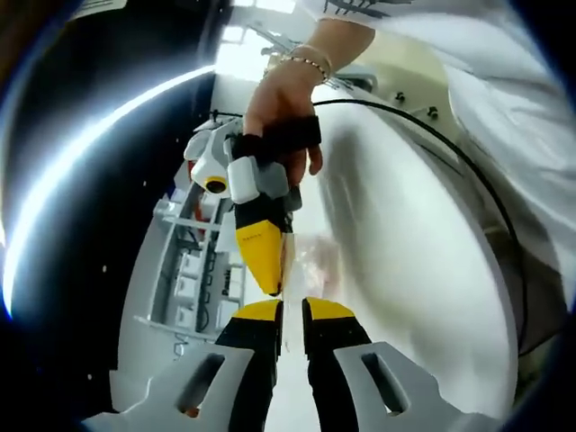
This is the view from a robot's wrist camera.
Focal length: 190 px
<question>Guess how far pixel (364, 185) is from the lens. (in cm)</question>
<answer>17.0</answer>
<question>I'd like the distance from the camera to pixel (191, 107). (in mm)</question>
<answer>3864</answer>
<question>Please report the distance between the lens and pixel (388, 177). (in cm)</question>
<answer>13.8</answer>
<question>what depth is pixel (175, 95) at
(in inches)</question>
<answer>117.7</answer>
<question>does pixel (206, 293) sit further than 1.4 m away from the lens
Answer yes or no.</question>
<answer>Yes</answer>
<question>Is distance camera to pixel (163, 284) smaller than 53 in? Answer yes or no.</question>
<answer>No</answer>
